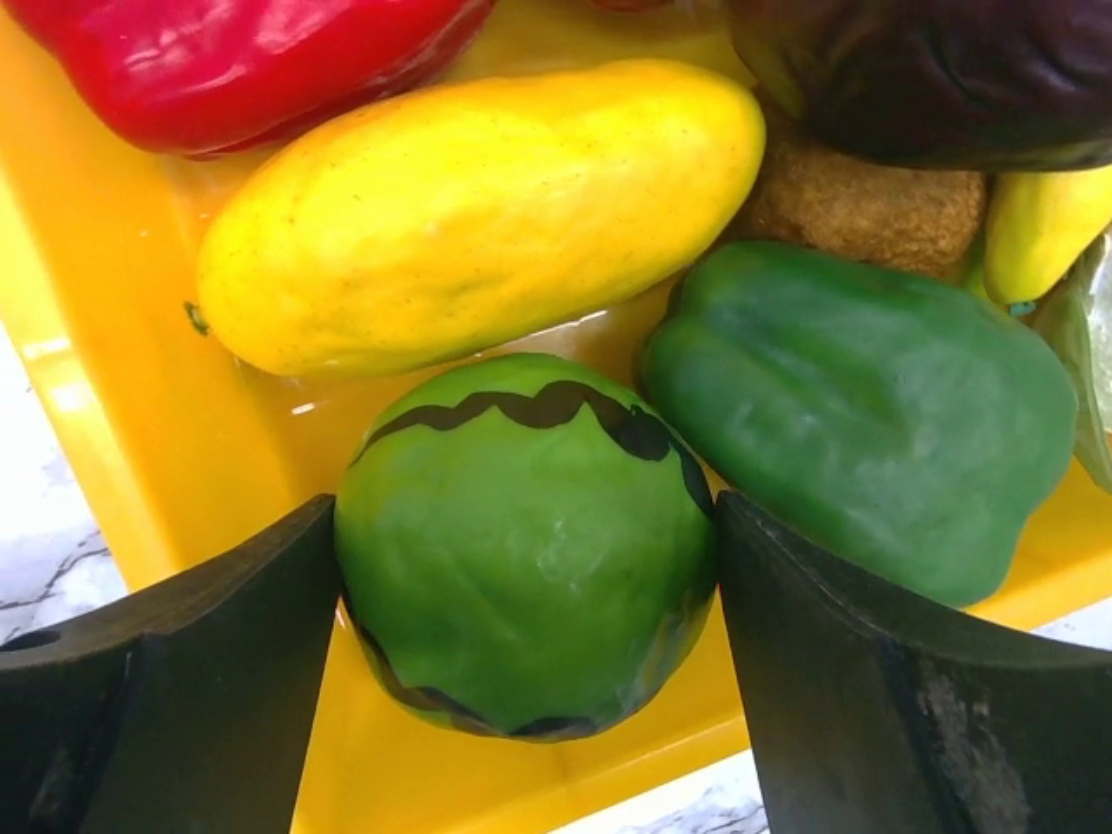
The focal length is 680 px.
Please compare the green pepper at pixel (869, 417) and the green striped toy melon and say which is nearer to the camera.
[1] the green pepper
[2] the green striped toy melon
2
Is the width of the yellow fruit above 2 cm?
[1] Yes
[2] No
1
Give me the range from the camera to the yellow fruit.
[1] 17 cm
[2] 12 cm
2
Work out how far the red pepper at pixel (261, 61) is from the camera's viewpoint.
[1] 6 cm
[2] 12 cm
[3] 3 cm
[4] 2 cm
2
How long is the yellow fruit from one end to the other?
[1] 53 cm
[2] 113 cm
[3] 12 cm
[4] 25 cm
3
Camera distance of the yellow tray?
[1] 12 cm
[2] 111 cm
[3] 25 cm
[4] 52 cm
1
Estimate how far the red pepper at pixel (261, 61) lies from the yellow fruit at pixel (478, 209) in the physical scene.
[1] 5 cm
[2] 3 cm
[3] 2 cm
1
